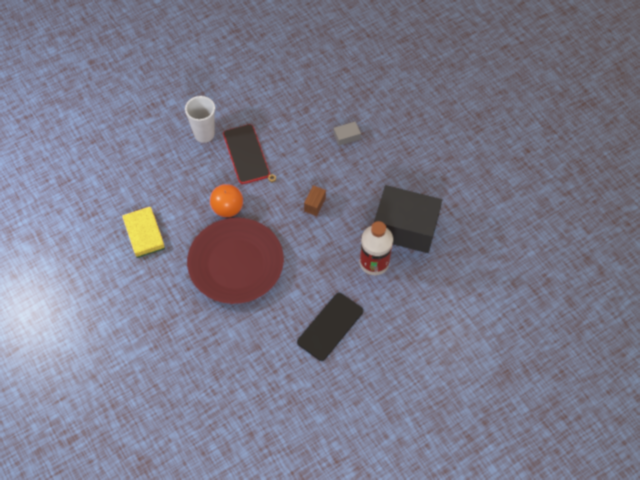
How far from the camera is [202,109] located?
2.241 meters

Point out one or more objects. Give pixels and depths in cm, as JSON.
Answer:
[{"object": "cup", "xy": [201, 118], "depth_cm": 226.6}, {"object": "sponge", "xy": [143, 232], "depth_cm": 213.0}]

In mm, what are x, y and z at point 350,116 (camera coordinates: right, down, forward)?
(72, -290, 2311)

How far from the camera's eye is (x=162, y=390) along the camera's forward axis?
1987mm

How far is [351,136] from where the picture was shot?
2257 millimetres

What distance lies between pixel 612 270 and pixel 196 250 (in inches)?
35.39

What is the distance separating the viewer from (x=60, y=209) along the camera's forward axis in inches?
86.03

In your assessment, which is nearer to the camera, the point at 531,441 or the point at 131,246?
the point at 531,441

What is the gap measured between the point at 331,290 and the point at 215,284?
0.247 m

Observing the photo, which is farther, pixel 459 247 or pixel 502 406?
pixel 459 247

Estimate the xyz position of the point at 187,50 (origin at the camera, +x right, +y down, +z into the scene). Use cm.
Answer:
(-32.3, -46.2, 240.0)

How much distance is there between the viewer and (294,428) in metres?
1.952

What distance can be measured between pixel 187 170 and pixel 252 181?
0.152m

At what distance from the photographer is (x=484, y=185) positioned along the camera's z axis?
222.4cm

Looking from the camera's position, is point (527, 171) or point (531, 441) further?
point (527, 171)

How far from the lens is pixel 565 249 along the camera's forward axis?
2148mm

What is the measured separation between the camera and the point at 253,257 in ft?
6.980

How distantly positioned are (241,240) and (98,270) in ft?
1.028
